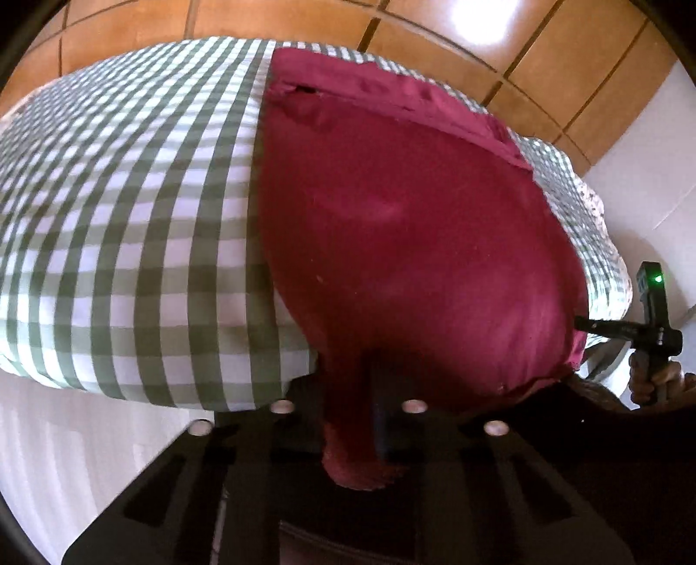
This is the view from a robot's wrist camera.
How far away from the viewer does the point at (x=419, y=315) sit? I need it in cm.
14.8cm
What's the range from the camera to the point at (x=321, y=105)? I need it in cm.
20.8cm
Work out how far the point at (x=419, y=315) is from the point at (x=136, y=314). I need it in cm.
14.7cm
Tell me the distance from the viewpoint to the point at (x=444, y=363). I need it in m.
0.145m
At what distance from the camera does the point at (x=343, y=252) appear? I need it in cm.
14.6cm
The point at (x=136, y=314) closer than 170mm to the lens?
yep
